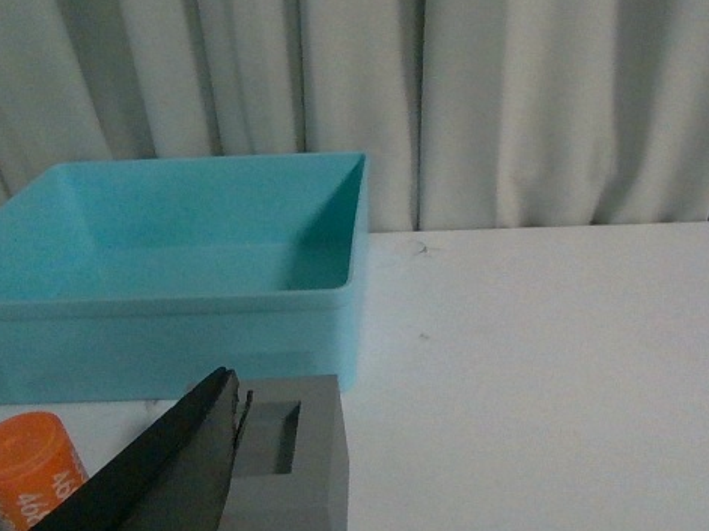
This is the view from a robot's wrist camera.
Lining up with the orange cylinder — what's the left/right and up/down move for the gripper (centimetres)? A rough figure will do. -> Left: 21 cm and down: 18 cm
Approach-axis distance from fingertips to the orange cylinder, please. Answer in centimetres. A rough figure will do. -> 13 cm
